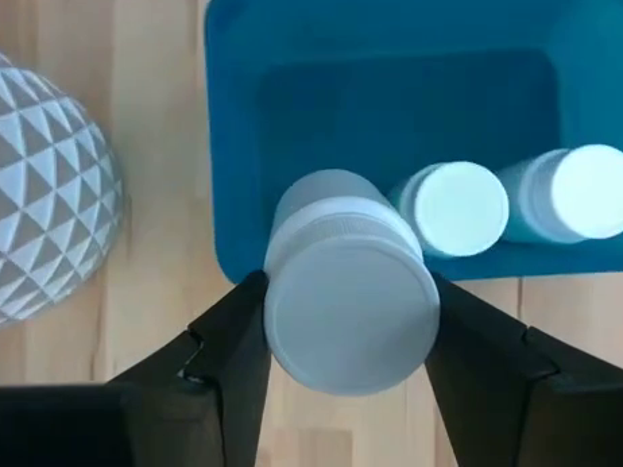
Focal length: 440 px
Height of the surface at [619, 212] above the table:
2.8 inches.
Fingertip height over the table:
5.0 inches.
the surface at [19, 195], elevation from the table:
3.6 inches.
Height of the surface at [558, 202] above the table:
2.8 inches.
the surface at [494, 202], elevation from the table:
2.9 inches.
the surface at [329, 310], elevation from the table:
5.9 inches.
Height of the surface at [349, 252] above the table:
6.0 inches.
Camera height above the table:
9.3 inches.
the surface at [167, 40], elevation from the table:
0.0 inches.
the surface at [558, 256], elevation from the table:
2.1 inches.
